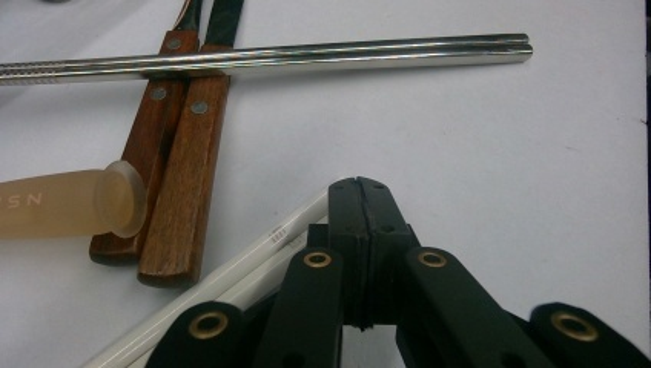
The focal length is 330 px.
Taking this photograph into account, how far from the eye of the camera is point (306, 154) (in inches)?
5.21

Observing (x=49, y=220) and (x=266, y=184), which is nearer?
(x=49, y=220)

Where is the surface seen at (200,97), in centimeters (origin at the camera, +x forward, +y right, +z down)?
(12.7, -4.8, -3.3)

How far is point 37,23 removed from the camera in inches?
6.01

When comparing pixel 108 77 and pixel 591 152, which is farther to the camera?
pixel 591 152

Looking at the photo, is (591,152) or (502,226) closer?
(502,226)

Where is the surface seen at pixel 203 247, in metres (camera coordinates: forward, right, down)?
(0.105, -0.039, 0.020)

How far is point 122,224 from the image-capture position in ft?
0.310

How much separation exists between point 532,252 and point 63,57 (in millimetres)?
208

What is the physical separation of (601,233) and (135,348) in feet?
0.526

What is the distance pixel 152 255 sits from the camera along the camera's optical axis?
95mm

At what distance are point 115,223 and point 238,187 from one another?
4.1 centimetres

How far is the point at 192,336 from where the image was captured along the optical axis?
0.172 feet

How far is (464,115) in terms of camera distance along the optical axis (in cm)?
14.9

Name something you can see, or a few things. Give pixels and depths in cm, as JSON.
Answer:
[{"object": "pale translucent handle", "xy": [69, 206], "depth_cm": 8.8}]

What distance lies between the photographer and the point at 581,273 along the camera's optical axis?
0.389 ft

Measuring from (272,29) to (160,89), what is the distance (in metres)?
0.066

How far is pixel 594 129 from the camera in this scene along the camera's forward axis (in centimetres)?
15.2
